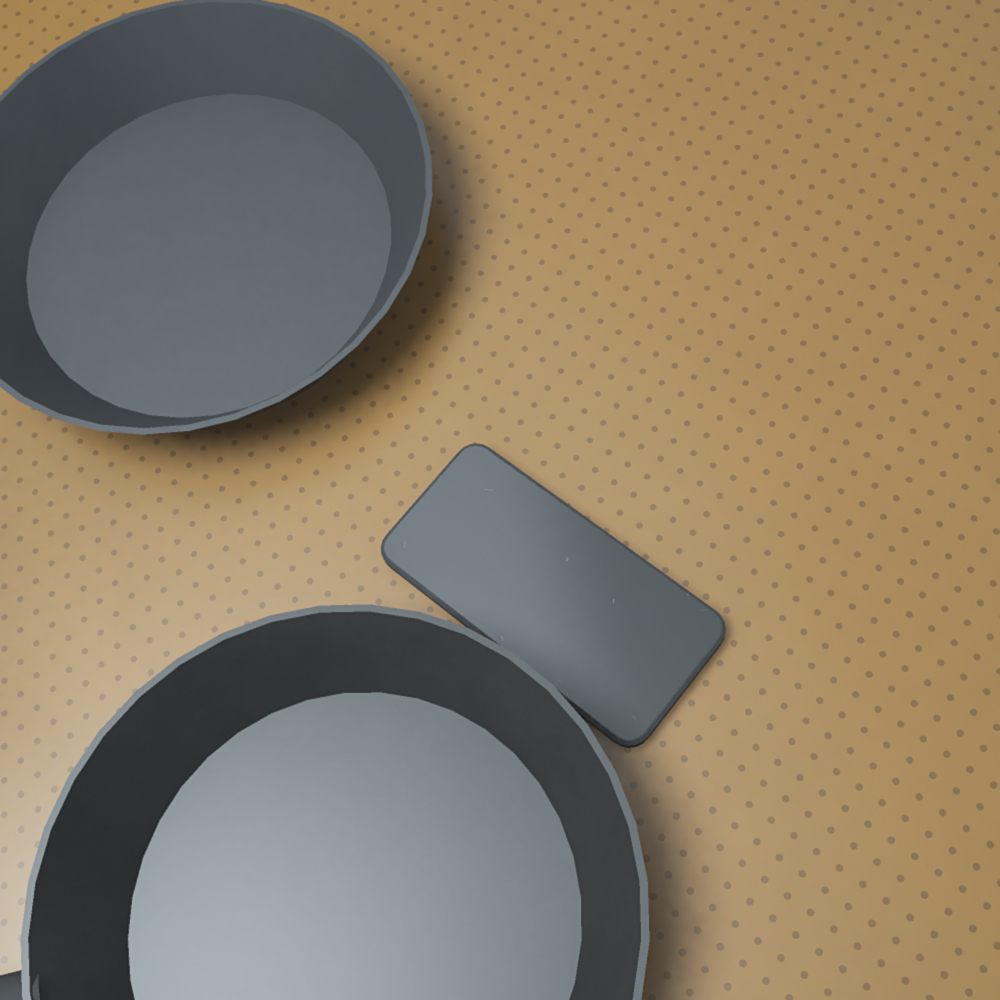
Of the spot at pixel (x=466, y=799) and the pan at (x=201, y=213), the shallower in depth is the spot at pixel (x=466, y=799).
The picture puts the spot at pixel (x=212, y=199) at a depth of 0.679 m.
The phone at (x=555, y=593) sits 0.579 m from the camera.
The distance between the lens and the spot at pixel (x=361, y=607) is 0.548 m.
The estimated depth of the spot at pixel (x=887, y=673) from the camera is 0.560 m.
The distance separating the phone at (x=555, y=593) and the pan at (x=201, y=213) is roughly 0.272 m.
By my estimate, the spot at pixel (x=282, y=762) is 0.570 m from the camera.
